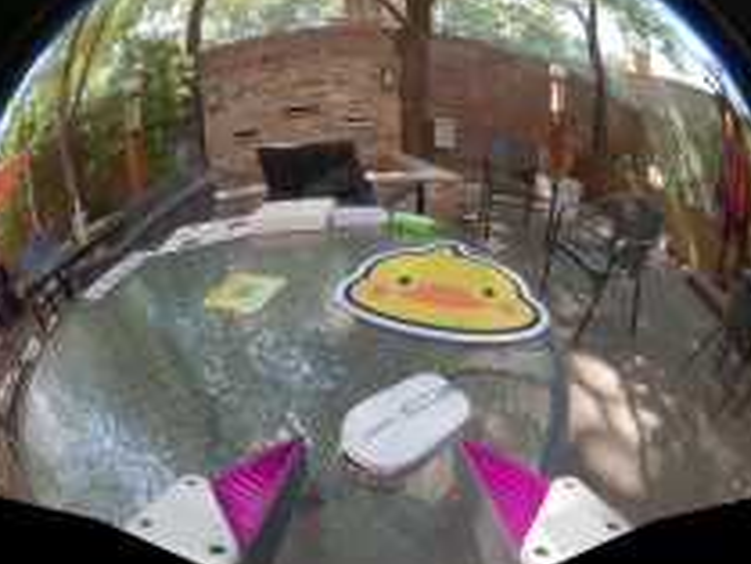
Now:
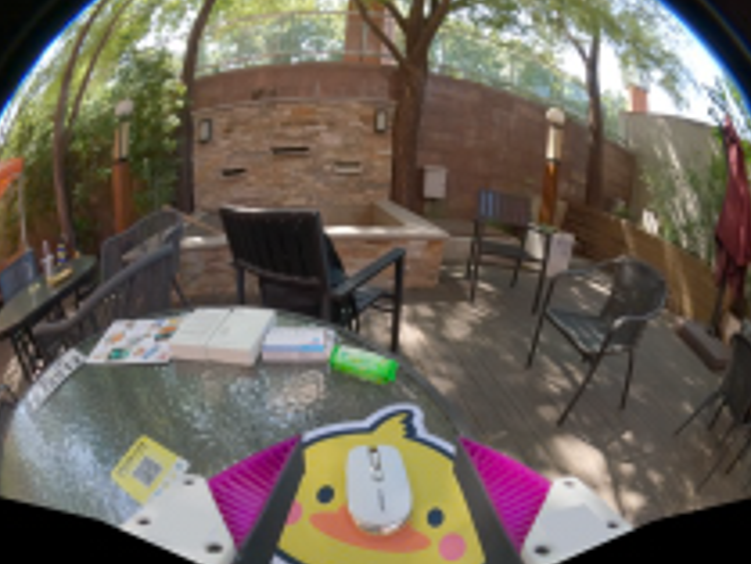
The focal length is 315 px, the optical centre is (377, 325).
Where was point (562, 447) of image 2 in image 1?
[578, 362]
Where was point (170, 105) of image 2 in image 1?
[179, 78]
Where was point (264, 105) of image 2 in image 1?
[271, 70]
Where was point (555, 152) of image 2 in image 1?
[559, 105]
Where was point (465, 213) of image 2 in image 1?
[474, 162]
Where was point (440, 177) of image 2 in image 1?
[448, 129]
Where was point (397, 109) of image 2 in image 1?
[402, 66]
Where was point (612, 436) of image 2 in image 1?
[624, 358]
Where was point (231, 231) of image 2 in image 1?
[268, 168]
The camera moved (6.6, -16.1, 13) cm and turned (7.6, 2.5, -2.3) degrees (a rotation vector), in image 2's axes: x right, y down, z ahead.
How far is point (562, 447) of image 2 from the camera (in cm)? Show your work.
Same point in image 1: (578, 362)
Lens distortion: too large to triangulate
Depth by eye ≈ 115.1 cm
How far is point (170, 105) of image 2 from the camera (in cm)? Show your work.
Same point in image 1: (179, 78)
Lens distortion: too large to triangulate
Depth by eye ≈ 210.5 cm
